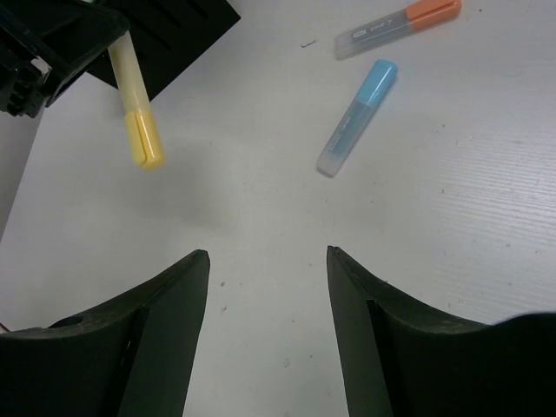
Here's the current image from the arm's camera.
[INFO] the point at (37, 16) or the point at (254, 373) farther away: the point at (254, 373)
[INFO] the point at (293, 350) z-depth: 33 centimetres
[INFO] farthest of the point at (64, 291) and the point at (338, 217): the point at (64, 291)
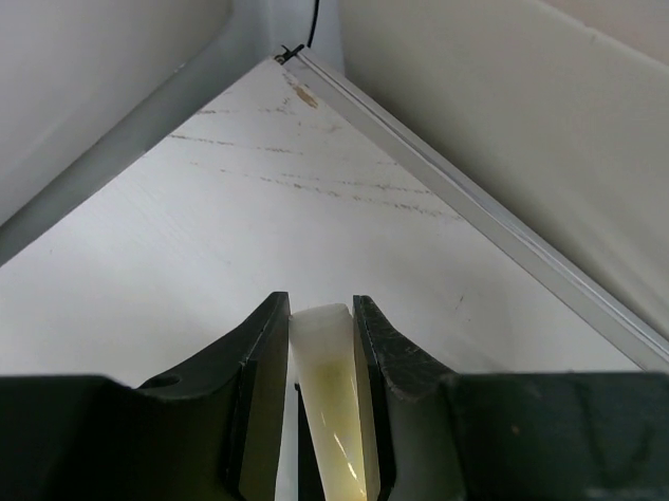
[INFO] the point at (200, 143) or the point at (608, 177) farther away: the point at (200, 143)
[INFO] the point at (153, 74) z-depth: 43 centimetres
